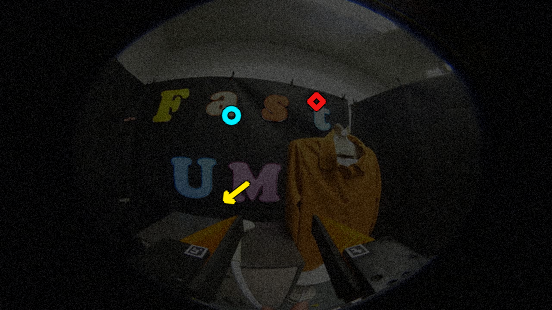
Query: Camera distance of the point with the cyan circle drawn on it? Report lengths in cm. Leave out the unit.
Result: 91.4
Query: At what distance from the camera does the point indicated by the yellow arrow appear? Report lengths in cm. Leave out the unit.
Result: 87.8
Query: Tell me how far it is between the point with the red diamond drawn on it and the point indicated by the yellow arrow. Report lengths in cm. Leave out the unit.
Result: 121.1
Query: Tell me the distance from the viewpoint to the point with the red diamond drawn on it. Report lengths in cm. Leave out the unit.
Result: 116.5
